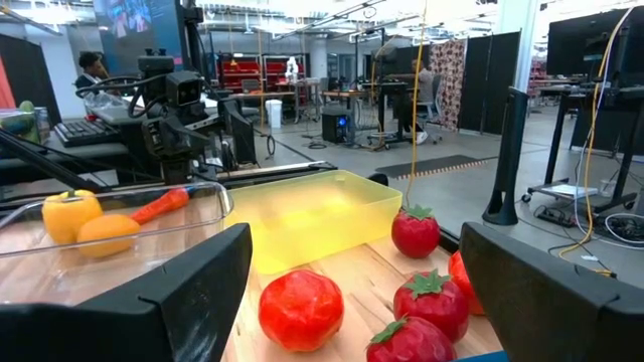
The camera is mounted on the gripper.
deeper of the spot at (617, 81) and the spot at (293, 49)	spot at (293, 49)
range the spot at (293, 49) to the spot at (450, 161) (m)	2.89
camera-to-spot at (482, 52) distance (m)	4.59
